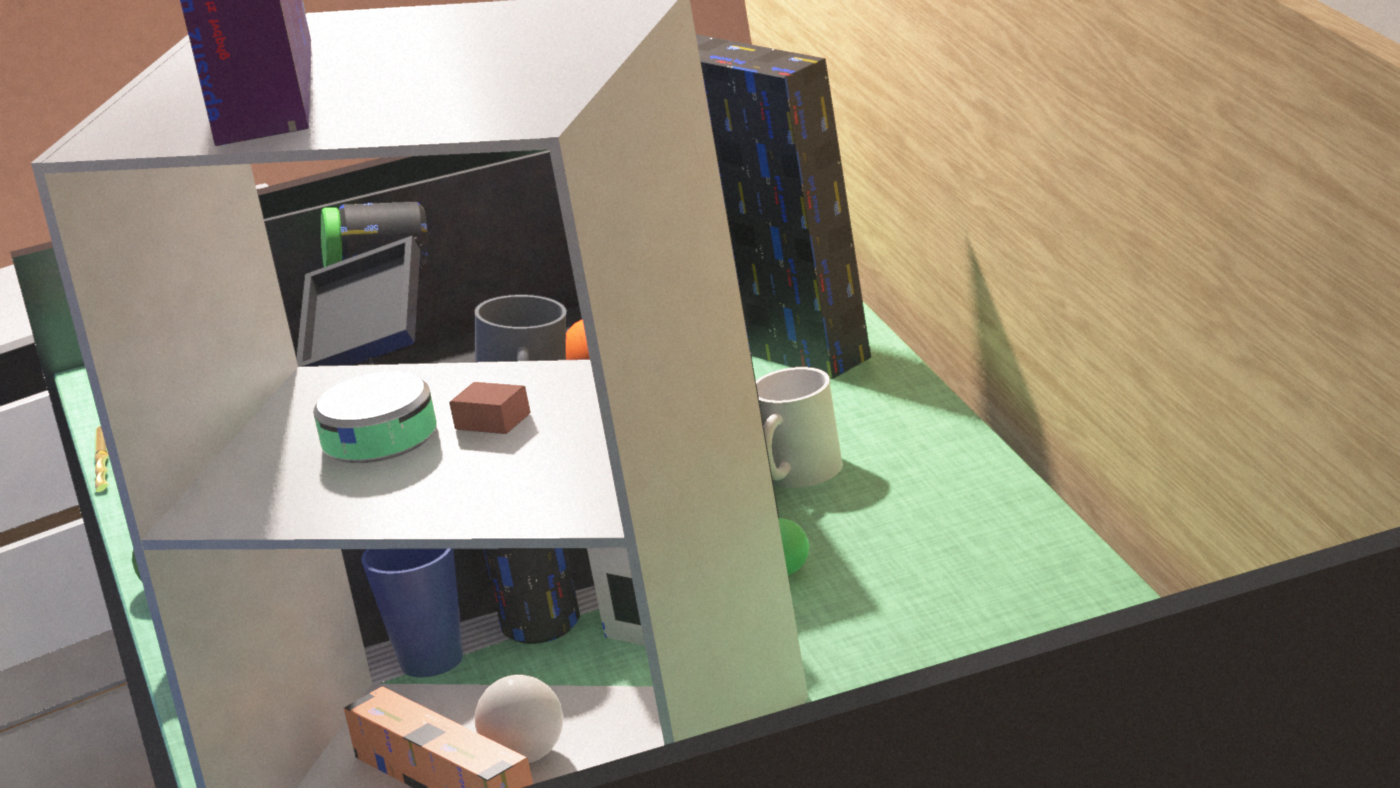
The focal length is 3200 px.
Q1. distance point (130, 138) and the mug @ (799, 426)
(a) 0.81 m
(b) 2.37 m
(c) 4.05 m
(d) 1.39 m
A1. a

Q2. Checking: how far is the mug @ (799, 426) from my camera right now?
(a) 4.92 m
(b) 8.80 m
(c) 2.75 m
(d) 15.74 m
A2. c

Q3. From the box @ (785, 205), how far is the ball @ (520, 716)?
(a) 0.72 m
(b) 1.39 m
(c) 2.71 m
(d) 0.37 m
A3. a

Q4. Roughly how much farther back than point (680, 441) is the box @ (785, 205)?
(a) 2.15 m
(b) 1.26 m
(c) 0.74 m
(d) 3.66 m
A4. c

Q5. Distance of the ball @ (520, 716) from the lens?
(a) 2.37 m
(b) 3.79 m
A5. a

